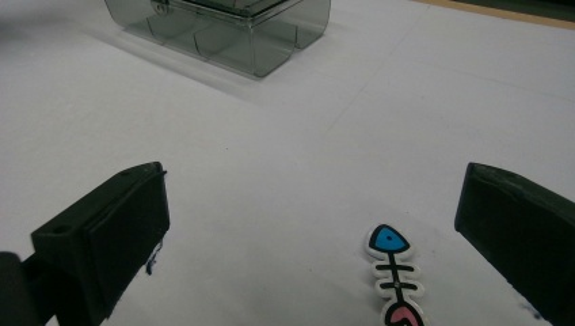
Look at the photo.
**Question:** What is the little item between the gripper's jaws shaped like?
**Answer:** A fish skeleton

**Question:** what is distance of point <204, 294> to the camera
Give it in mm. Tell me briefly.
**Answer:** Approximately 120 mm.

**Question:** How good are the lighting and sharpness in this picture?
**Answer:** The picture is rather dim and a little soft, with darker corners.

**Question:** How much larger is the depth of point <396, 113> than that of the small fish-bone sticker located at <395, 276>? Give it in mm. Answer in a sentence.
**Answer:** It's 88 mm deeper.

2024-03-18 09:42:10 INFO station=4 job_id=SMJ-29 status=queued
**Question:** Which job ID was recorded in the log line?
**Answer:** SMJ-29

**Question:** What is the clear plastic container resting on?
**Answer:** A white surface

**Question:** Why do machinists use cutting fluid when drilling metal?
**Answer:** It cools and lubricates the cutting edge, which helps the drill bit last longer.

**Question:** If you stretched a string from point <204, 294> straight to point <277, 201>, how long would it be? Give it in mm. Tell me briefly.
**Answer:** Roughly 55 mm in a straight line.

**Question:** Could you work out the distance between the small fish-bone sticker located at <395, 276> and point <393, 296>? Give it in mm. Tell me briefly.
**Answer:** Around 9 mm, point to point.

